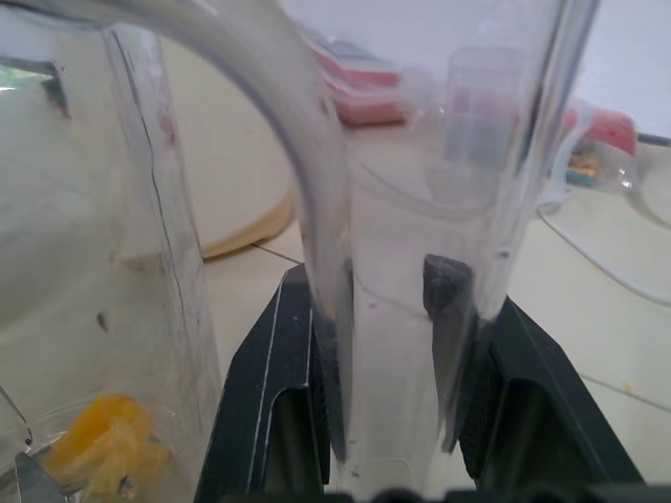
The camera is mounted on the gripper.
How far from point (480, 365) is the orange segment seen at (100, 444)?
4.7 in

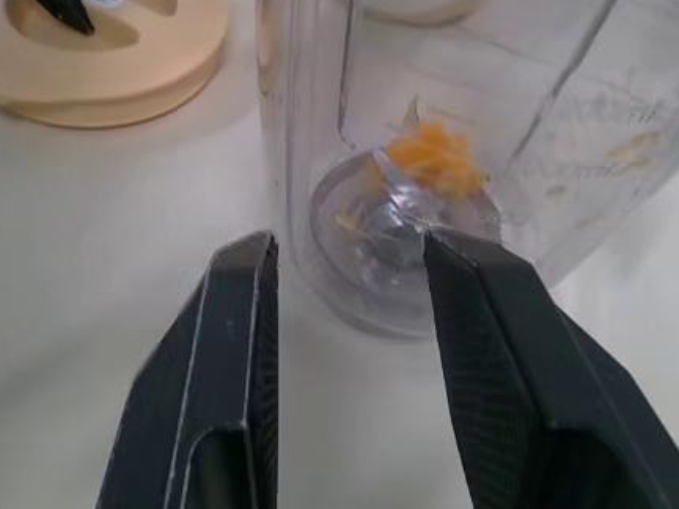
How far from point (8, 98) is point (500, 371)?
10.0 in

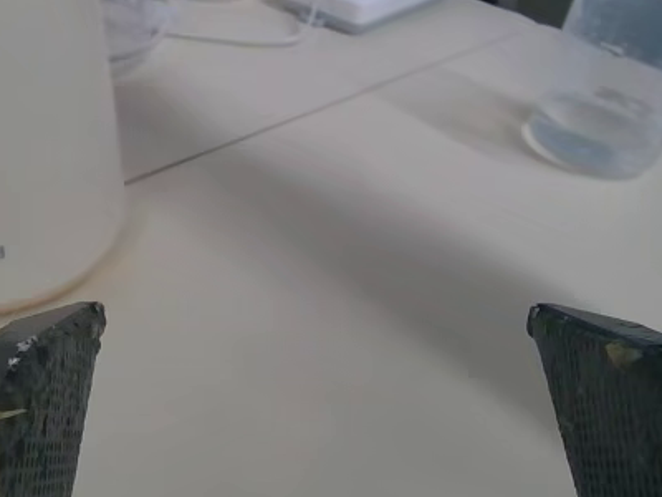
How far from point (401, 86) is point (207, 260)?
10.2 in

